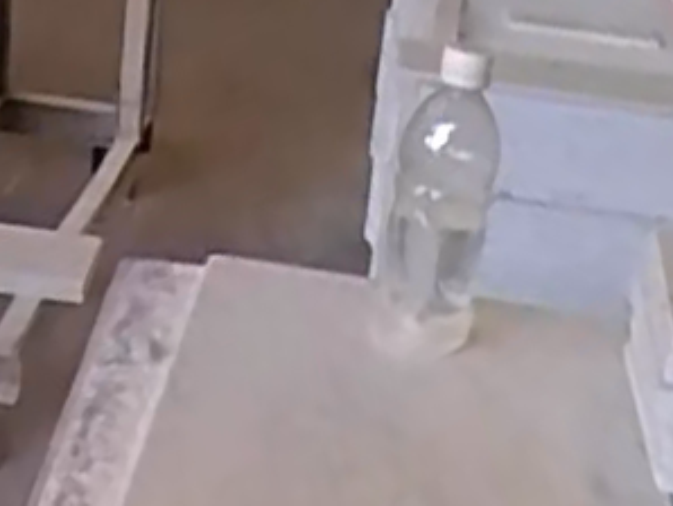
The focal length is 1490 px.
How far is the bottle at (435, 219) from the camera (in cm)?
93.2
